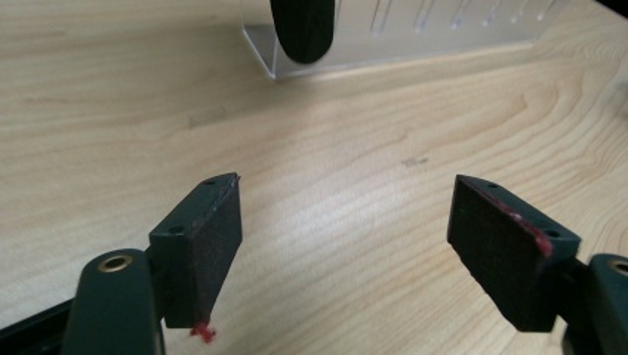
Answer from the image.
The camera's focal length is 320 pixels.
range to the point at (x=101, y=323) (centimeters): 5.1
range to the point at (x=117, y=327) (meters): 0.050
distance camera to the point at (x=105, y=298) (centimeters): 5.7
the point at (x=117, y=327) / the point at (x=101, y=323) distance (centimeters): 0.3
